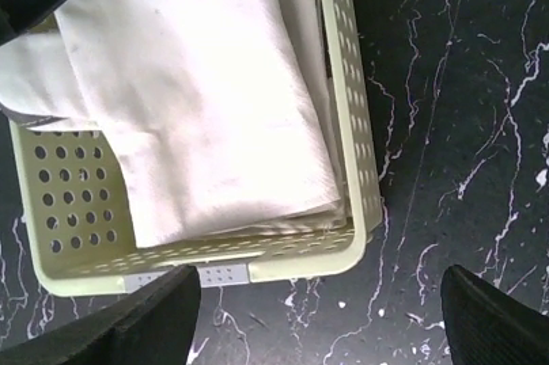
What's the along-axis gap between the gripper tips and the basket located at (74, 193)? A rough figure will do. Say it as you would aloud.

Fifteen centimetres.

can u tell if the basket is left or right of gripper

Left.

